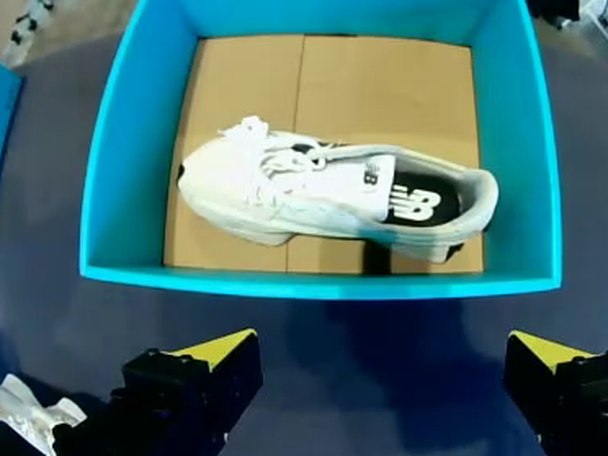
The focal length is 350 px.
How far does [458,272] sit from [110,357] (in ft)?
1.436

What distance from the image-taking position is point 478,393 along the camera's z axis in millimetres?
323

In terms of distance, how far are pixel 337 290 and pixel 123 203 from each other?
21.3cm

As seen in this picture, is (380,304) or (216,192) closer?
(216,192)

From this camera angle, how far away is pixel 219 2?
1.050 ft

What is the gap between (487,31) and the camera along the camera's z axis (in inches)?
11.77

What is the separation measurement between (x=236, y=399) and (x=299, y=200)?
189mm

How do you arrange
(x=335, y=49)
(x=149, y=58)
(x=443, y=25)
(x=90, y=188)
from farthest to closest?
(x=335, y=49) > (x=443, y=25) > (x=149, y=58) > (x=90, y=188)

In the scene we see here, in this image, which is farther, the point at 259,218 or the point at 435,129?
the point at 435,129

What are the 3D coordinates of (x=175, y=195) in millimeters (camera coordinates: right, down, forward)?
(-149, -35, 375)

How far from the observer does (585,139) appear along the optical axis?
0.336 m

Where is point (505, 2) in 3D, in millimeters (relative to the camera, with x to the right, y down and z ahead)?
(188, -229, 246)

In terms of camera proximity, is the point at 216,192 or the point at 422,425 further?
the point at 422,425

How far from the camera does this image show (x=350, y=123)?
0.363 m

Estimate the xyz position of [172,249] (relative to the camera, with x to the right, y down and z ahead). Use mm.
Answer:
(-150, 24, 370)

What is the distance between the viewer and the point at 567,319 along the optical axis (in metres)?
0.317

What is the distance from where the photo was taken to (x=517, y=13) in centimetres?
22.8

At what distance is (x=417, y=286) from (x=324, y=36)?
0.322 meters

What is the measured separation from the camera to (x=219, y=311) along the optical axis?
0.364 meters

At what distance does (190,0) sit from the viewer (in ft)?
1.029

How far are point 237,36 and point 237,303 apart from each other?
319 mm

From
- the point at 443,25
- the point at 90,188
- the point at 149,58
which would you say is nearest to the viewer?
the point at 90,188

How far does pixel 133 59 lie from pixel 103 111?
0.062m
